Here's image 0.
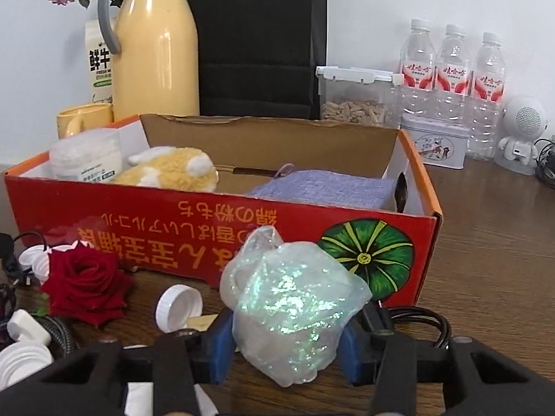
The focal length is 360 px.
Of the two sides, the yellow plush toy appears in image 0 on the left.
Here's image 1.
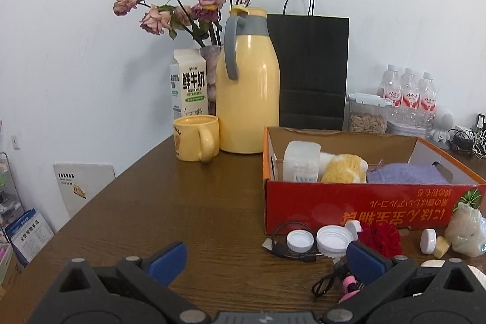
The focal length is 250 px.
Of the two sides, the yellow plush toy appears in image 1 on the right.
